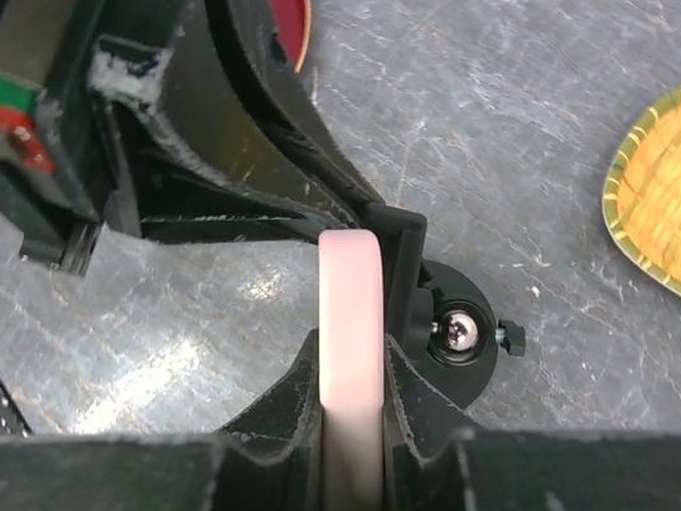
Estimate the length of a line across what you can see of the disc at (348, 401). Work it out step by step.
Real size ~ 1.1 cm
Edges: (322, 401), (382, 401)
Size in pixels = 382 - 322 = 60 px
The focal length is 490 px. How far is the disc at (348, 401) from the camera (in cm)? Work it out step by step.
Depth = focal length * real size / size in pixels = 490 * 1.1 / 60 = 9.0 cm
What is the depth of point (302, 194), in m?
0.14
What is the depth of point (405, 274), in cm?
16.3
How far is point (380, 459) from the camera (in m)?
0.09
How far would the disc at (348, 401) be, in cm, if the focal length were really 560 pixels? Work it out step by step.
Depth = focal length * real size / size in pixels = 560 * 1.1 / 60 = 10.3 cm
